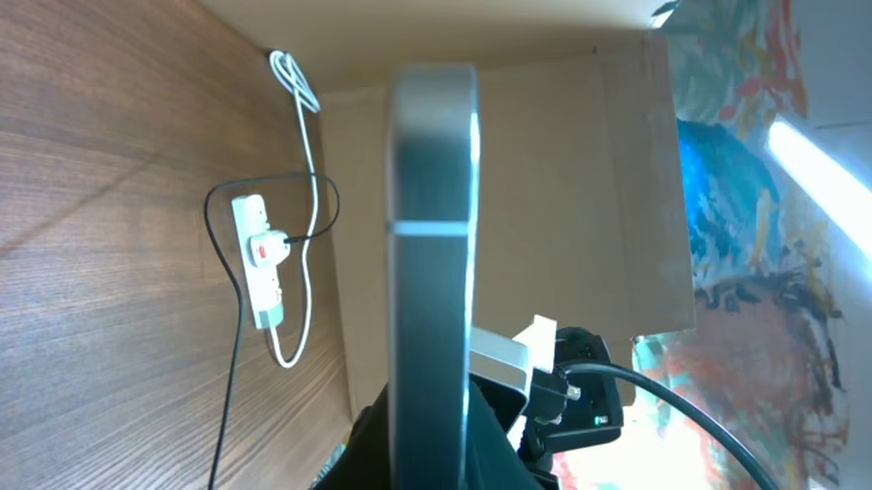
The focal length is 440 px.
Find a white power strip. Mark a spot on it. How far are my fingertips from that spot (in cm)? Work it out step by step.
Where the fingertips would meet: pixel (432, 402), depth ≈ 9.5 cm
White power strip: pixel (250, 206), depth ≈ 64.5 cm
Forward = object depth − fingertip depth = 64.5 − 9.5 = 55.0 cm
Right of the fingertips ≈ -27.3 cm
Down from the fingertips ≈ -9.3 cm
Straight-line distance = √(forward² + right² + down²) = √(55.0² + (-27.3)² + (-9.3)²) = 62.1 cm
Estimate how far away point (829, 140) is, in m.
2.102
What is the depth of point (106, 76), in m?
0.442
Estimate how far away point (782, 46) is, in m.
2.120
